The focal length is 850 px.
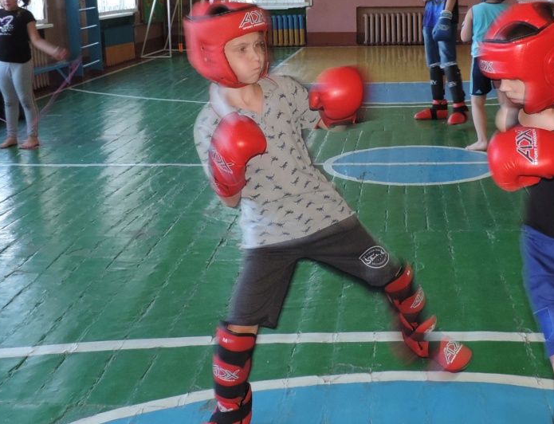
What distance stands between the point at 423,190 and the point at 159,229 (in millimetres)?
1714

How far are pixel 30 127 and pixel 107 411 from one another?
4.85 metres

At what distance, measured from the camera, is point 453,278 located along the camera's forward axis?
12.5 ft

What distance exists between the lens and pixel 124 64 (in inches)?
529

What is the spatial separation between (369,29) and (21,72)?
9609 millimetres

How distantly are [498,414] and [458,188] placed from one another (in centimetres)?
294

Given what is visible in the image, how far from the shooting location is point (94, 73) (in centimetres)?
1231

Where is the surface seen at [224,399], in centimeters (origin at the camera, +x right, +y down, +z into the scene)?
(-15, 54, 246)

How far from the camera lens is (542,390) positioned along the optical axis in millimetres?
2719

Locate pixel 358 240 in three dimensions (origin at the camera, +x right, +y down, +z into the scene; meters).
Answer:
(0.24, 0.08, 2.53)

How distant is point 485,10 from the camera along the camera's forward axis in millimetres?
5847

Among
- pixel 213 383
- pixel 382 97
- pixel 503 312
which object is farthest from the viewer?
pixel 382 97

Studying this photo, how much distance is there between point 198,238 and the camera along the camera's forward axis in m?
4.56

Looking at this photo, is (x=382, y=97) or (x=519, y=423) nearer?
(x=519, y=423)

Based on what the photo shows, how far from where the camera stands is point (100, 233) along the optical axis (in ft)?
15.4

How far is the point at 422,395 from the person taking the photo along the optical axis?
271 cm

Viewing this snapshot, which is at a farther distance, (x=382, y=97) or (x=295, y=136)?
(x=382, y=97)

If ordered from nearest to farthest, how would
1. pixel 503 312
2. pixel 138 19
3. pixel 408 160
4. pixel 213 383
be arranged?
pixel 213 383 → pixel 503 312 → pixel 408 160 → pixel 138 19

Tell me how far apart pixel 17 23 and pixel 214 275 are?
12.5ft

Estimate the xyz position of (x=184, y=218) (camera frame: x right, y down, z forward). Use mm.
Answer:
(-537, 39, 4942)

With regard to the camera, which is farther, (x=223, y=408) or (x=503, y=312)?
(x=503, y=312)

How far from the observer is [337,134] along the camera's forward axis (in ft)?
24.2

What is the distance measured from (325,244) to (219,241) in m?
2.09
